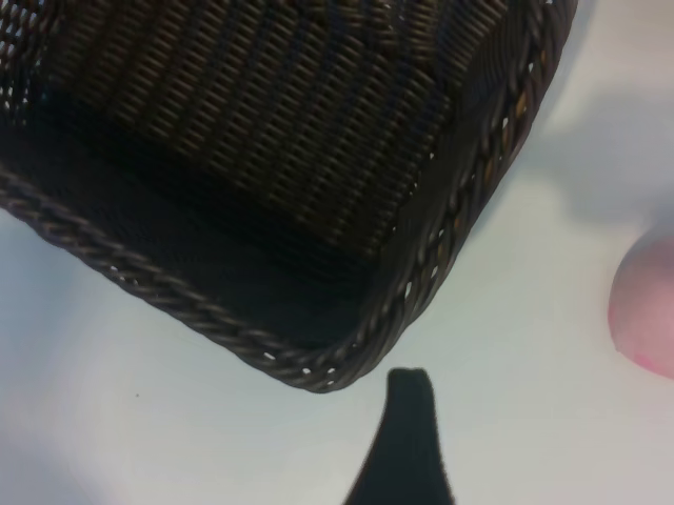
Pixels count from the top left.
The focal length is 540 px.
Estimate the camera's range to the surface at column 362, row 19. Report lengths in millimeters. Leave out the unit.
315
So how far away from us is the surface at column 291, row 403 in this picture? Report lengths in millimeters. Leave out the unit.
324
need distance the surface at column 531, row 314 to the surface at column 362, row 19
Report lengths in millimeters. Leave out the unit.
194
